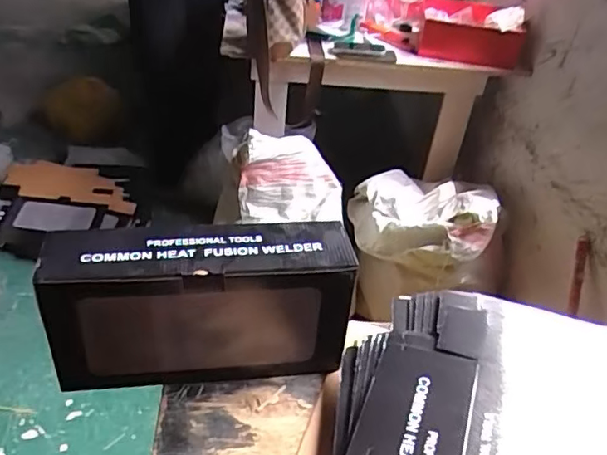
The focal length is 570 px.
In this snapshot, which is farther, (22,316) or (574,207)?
(22,316)

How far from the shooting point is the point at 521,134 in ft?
5.48

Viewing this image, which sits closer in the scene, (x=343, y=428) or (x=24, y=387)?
(x=343, y=428)

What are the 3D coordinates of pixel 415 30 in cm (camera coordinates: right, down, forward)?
(35.7, -62.9, 180.4)

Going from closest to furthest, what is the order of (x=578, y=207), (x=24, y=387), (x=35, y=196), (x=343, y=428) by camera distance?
(x=343, y=428)
(x=578, y=207)
(x=24, y=387)
(x=35, y=196)

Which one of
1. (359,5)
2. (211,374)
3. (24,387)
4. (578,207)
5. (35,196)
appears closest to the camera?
(211,374)

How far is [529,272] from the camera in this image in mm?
1526

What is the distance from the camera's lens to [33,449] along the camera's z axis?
1.42 metres

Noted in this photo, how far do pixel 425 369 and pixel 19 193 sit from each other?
1828 millimetres

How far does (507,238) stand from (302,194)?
2.072 feet

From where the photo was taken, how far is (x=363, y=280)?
1.70 m

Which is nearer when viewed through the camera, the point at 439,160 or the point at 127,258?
the point at 127,258

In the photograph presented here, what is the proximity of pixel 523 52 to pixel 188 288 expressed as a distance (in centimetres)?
142.3

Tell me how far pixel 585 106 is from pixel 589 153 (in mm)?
117

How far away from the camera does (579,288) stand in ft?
4.26

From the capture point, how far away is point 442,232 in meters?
1.40

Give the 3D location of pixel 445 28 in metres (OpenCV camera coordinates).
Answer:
(0.399, -0.559, 1.590)

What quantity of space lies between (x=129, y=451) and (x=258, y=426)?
94.0cm

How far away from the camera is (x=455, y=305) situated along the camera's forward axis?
0.72m

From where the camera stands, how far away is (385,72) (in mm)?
1638

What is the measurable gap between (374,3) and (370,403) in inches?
58.55

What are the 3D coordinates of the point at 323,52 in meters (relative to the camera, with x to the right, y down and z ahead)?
(0.058, -0.507, 1.640)

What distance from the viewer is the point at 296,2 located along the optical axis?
146.8 cm
